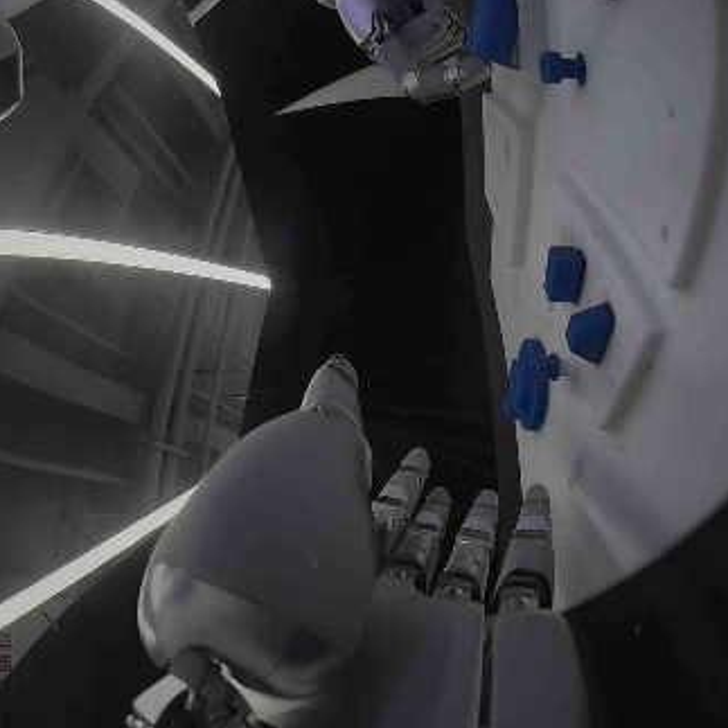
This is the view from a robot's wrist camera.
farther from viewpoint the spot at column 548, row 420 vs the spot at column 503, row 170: The spot at column 503, row 170.
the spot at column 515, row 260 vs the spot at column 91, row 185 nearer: The spot at column 515, row 260.
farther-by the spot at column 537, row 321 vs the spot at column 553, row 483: 3.7 centimetres.
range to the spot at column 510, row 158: 19.8 centimetres.
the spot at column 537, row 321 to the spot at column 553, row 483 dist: 9.0 centimetres.
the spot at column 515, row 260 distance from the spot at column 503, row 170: 6.0 centimetres.
